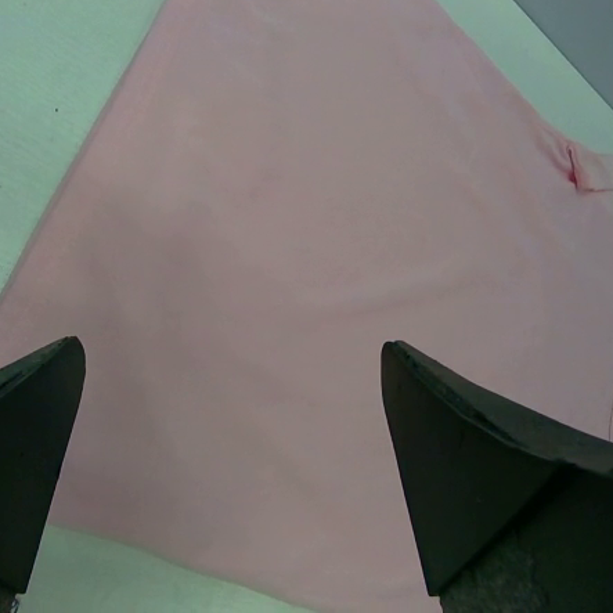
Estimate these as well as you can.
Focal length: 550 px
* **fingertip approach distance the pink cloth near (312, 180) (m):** 0.19
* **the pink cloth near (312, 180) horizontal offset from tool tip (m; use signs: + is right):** 0.04
